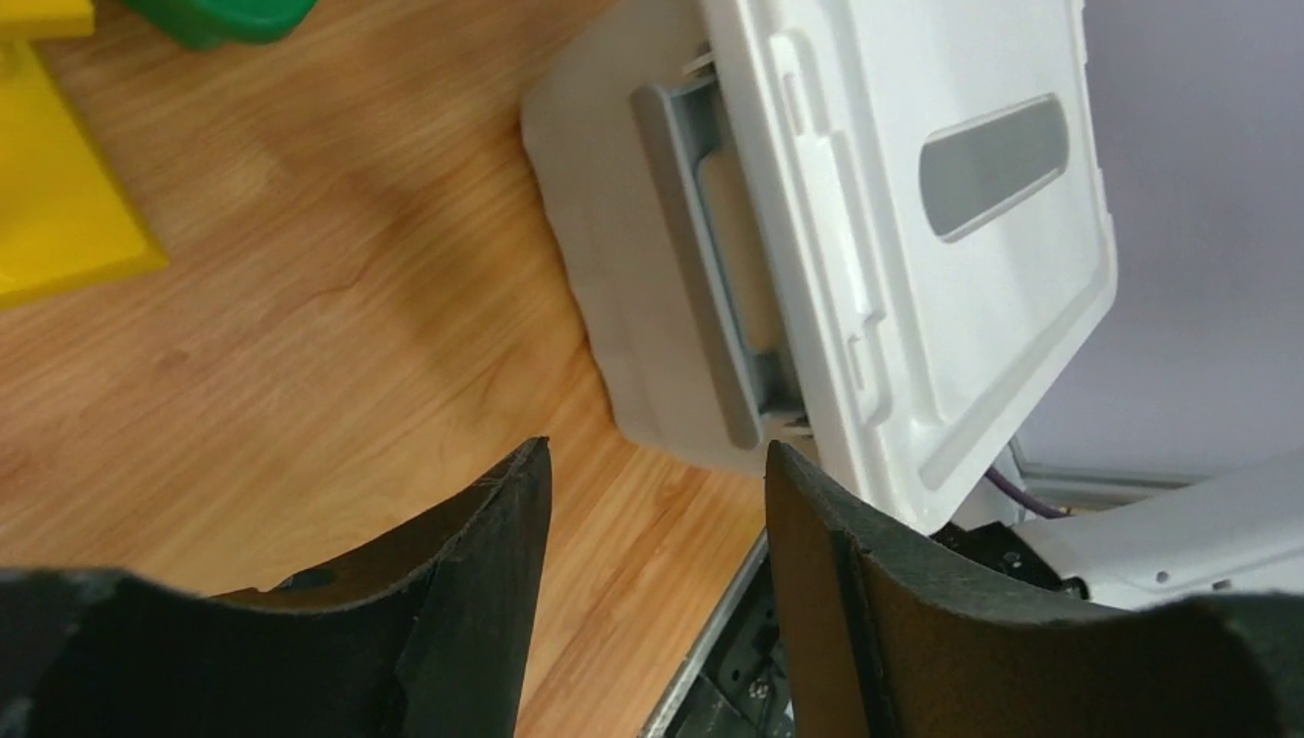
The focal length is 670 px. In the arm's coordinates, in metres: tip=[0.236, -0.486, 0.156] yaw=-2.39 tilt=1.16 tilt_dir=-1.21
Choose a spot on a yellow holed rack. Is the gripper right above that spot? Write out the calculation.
Yellow holed rack: at (74, 237)
Spot straight below the gripper: (411, 451)
Error right in the image ≈ -0.103 m
Error up in the image ≈ 0.057 m
Image right, in the arm's axes = (cos(yaw), sin(yaw)) = (cos(-2.39), sin(-2.39)) = (-0.731, -0.683)
Image up, in the arm's axes = (-sin(yaw), cos(yaw)) = (0.683, -0.731)
Move = error right × image right + error up × image up = -0.103 × (-0.731, -0.683) + 0.057 × (0.683, -0.731) = (0.114, 0.029) m
New position = tip + move = (0.236, -0.486) + (0.114, 0.029) = (0.350, -0.457) m
Distance to move = √(0.114² + 0.029²) = 0.118 m
Lined up (within 0.02 m)? 0.118 ≥ 0.02, so no
